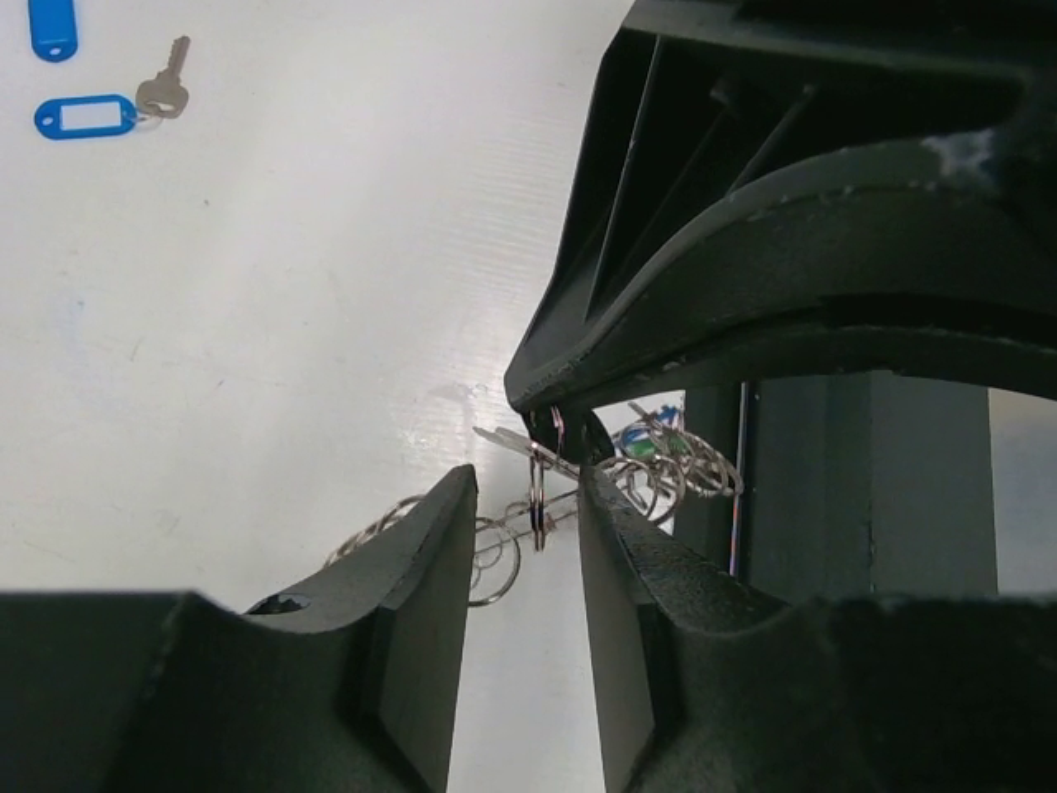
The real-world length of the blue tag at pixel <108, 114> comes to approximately 49 mm.
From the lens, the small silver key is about 343 mm away.
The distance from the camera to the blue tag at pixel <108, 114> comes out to 336 mm.
